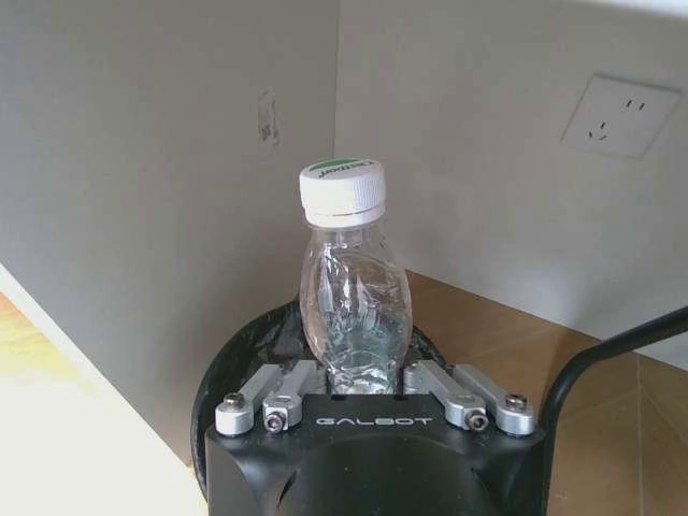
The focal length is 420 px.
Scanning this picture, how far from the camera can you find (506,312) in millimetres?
705

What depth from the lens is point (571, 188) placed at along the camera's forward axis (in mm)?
528

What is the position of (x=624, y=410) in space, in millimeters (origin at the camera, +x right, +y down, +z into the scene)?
(434, 228, 635)

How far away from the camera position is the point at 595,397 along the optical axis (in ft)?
2.147

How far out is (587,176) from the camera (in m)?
0.517

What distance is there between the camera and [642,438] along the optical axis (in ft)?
2.027

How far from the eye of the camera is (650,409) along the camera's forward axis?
638 millimetres

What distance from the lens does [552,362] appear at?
64.6cm

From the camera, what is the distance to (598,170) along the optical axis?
51.0 centimetres

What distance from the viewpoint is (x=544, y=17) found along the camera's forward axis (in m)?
0.433
